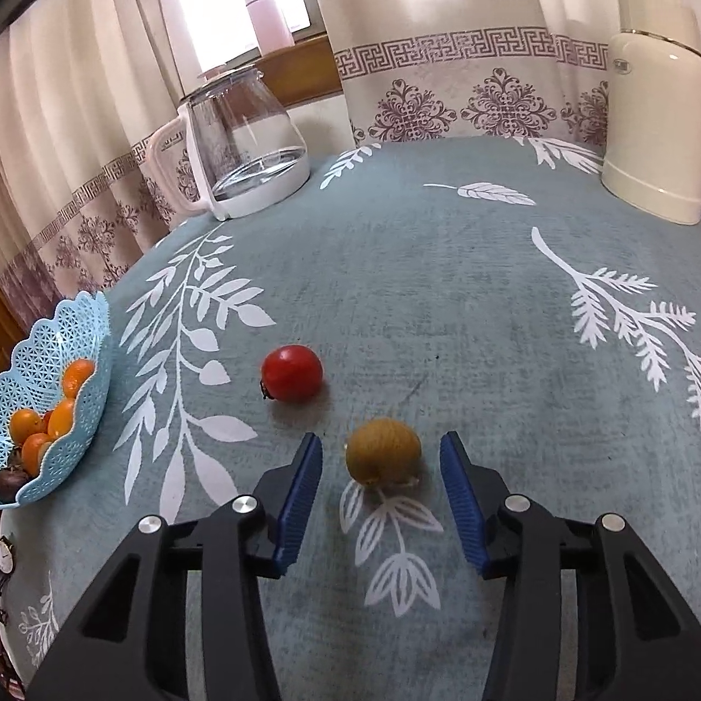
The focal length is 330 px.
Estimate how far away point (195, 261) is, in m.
0.302
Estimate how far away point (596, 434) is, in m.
0.116
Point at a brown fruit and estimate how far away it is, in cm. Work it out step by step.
Location: (383, 451)
Opposite edges: (345, 453), (421, 453)
Apparent size = 421 − 345 = 76 px
Physical size ≈ 2.9 cm
Distance = focal length × physical size / apparent size = 330 × 2.9 / 76 = 12.6 cm
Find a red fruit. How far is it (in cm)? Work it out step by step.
Location: (293, 373)
Opposite edges: (261, 374), (323, 374)
Apparent size = 323 − 261 = 62 px
Physical size ≈ 3.1 cm
Distance = focal length × physical size / apparent size = 330 × 3.1 / 62 = 16.5 cm
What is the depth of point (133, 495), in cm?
14.1
